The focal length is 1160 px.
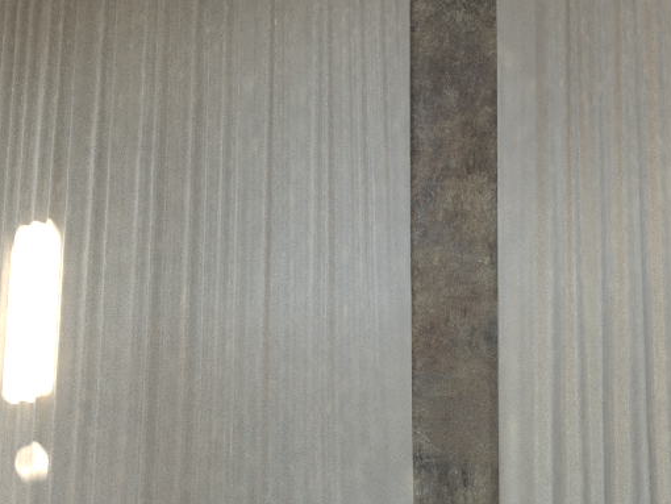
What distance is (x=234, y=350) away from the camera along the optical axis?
39.7ft

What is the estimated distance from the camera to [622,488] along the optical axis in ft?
33.6

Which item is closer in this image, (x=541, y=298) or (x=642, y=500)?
(x=642, y=500)

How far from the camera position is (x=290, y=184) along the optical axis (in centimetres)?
1237

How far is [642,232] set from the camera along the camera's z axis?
423 inches

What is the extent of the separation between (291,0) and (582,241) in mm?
4331

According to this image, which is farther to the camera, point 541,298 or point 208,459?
point 208,459

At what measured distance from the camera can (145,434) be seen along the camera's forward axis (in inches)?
483

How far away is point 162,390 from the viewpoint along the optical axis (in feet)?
40.9

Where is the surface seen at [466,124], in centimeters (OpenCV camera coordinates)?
(135, -131, 1188)

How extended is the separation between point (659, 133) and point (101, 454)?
666cm

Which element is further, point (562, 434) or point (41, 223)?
point (41, 223)

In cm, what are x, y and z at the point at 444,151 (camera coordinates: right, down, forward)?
(112, -102, 1191)

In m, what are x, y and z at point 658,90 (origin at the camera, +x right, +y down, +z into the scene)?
(3.11, -1.56, 11.00)

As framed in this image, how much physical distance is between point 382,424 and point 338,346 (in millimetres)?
942

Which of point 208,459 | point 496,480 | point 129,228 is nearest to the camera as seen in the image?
point 496,480

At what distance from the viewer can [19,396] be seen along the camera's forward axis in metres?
13.1

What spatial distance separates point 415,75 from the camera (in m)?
12.2

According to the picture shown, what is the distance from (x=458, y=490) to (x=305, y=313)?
2.41 m

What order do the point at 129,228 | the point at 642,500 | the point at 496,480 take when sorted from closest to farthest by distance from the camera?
1. the point at 642,500
2. the point at 496,480
3. the point at 129,228

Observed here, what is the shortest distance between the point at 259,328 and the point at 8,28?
5.12m

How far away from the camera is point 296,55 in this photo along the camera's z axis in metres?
12.7

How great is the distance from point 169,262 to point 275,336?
5.17 feet
